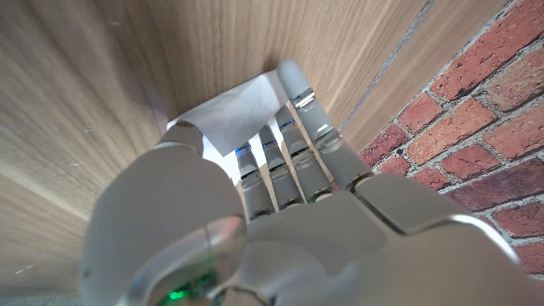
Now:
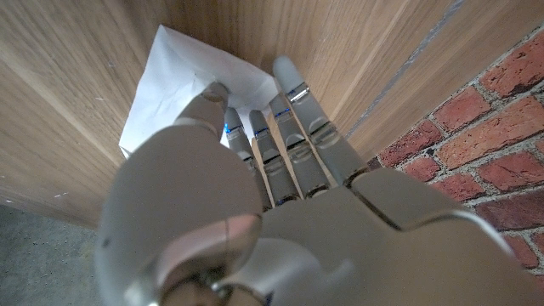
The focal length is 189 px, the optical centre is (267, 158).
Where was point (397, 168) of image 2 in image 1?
[373, 169]
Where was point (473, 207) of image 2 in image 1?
[442, 198]
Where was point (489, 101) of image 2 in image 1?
[440, 104]
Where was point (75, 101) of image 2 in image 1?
[44, 172]
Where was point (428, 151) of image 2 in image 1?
[398, 151]
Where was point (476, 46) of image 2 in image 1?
[425, 61]
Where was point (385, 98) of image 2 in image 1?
[357, 112]
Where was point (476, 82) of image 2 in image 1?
[428, 89]
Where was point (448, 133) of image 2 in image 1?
[412, 134]
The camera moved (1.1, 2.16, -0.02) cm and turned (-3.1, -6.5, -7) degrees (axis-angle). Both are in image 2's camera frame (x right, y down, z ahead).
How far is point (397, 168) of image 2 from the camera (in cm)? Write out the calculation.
In image 1: (373, 169)
Lens distortion: small
Corrected for the turn = (373, 169) rotated by (3.1, 6.5, 7) degrees = (401, 174)
Shift in y = 174 - 168 = 6 px, too small to triangulate
Depth by eye ≈ 59.7 cm
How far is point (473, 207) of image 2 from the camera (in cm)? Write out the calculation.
In image 1: (442, 198)
Lens distortion: small
Corrected for the turn = (442, 198) rotated by (3.1, 6.5, 7) degrees = (477, 216)
Shift in y = 216 - 207 = 9 px, too small to triangulate
Depth by eye ≈ 44.3 cm
